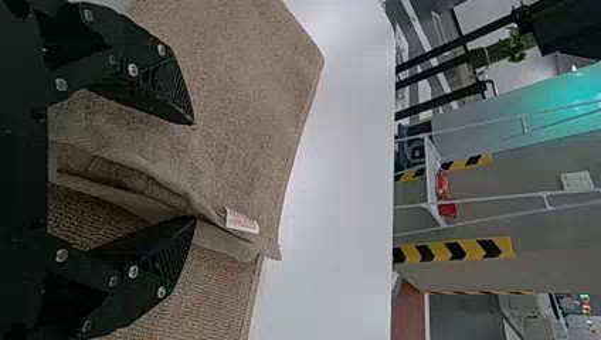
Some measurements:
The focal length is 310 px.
Q: Not the pixel distance, the real one: how far is the point at 362,139 from the point at 506,102?
1. 32.5 centimeters
2. 230.7 centimeters
3. 62.4 centimeters
4. 120.0 centimeters
A: 2
Q: What's the as-the-crow-flies distance from the point at 345,201 to the tag at 241,221?
1. 8.8 centimeters
2. 19.2 centimeters
A: 2
Q: Okay, the point at 362,139 versus the tag at 241,221: which one's closer to the camera?
1. the point at 362,139
2. the tag at 241,221
A: 2
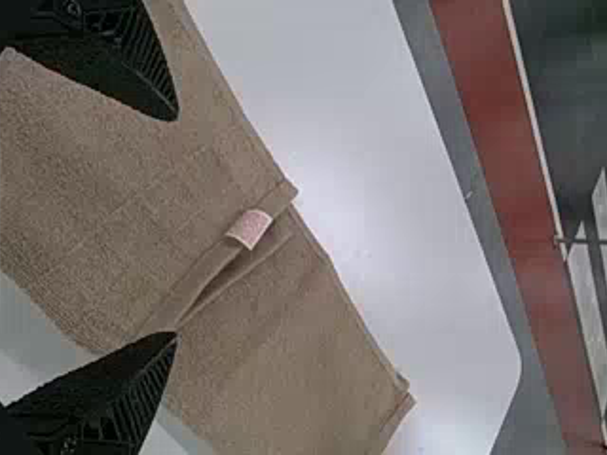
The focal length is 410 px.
Q: Not the pixel distance, the real one: how far is the point at 228,300 from the point at 581,99?
1. 1170.7 centimeters
2. 413.6 centimeters
3. 695.8 centimeters
4. 1969.5 centimeters
A: 2
Q: What's the as-the-crow-flies distance from the point at 606,146 to the towel at 262,349?
1. 139.7 centimeters
2. 318.7 centimeters
3. 211.0 centimeters
4. 481.3 centimeters
A: 4
Q: Okay, the towel at 262,349 versus the point at 606,146: which one's closer to the camera?
1. the point at 606,146
2. the towel at 262,349
A: 2
